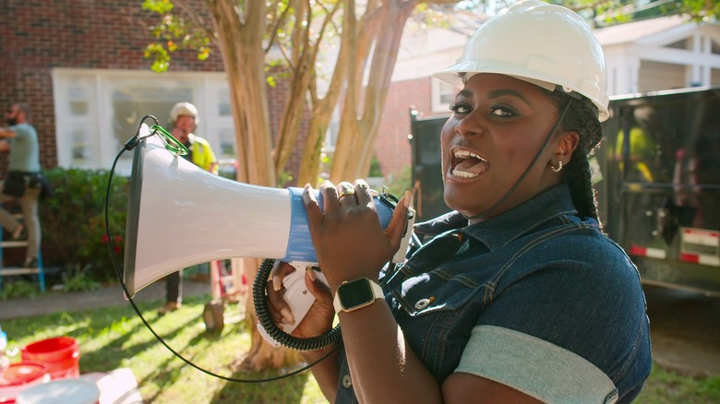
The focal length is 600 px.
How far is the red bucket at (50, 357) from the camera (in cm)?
276.8
